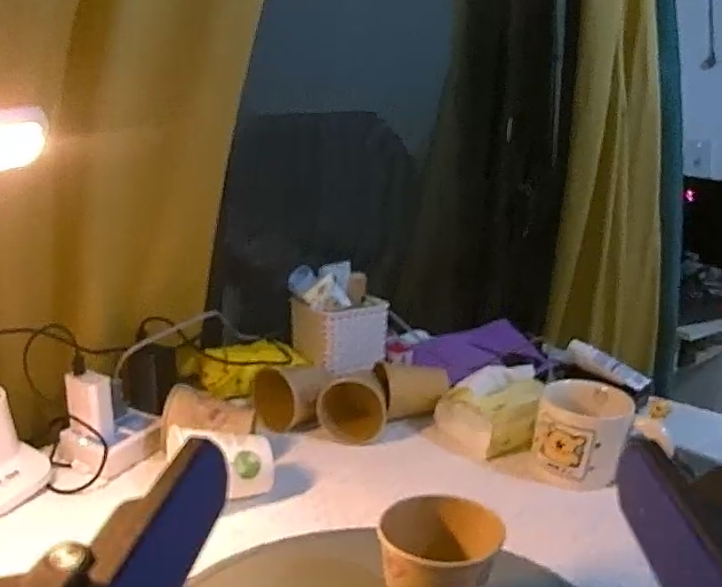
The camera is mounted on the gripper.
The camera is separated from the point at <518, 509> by 45.2 cm.
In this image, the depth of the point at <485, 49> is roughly 124.7 cm.
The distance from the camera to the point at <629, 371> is 66.6 cm.
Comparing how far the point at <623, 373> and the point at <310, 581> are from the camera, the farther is the point at <623, 373>.
